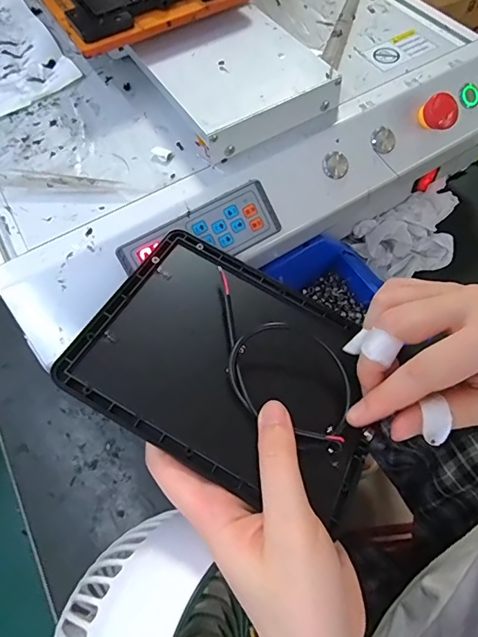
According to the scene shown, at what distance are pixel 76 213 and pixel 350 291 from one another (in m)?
0.246

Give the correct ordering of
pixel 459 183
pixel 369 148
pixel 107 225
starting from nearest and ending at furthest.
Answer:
1. pixel 107 225
2. pixel 369 148
3. pixel 459 183

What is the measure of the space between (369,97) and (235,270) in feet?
0.666

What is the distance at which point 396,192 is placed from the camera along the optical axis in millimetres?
431

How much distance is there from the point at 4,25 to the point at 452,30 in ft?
1.431

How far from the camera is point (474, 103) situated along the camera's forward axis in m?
0.368

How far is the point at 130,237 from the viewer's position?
1.009 ft

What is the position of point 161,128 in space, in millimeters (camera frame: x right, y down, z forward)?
(-62, -153, 349)

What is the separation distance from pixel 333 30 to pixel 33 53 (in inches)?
10.93

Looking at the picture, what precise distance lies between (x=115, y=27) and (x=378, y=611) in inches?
25.56

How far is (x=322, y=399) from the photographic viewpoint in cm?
25.2

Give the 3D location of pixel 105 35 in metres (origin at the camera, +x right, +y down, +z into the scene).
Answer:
(-0.103, -0.219, 0.331)

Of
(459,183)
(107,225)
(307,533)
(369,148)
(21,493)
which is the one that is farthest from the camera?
(459,183)

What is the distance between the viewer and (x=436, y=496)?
1.766ft

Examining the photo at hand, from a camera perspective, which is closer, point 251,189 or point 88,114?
point 251,189

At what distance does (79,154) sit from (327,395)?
0.845ft

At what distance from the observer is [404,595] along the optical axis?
1.530 feet

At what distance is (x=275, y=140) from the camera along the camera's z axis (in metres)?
0.333

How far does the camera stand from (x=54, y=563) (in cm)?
36.2

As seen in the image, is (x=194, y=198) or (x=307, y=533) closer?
(x=307, y=533)

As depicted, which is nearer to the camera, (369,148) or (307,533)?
(307,533)

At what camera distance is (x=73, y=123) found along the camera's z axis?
0.361 metres

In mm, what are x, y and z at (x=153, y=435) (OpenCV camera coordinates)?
(-42, 56, 229)
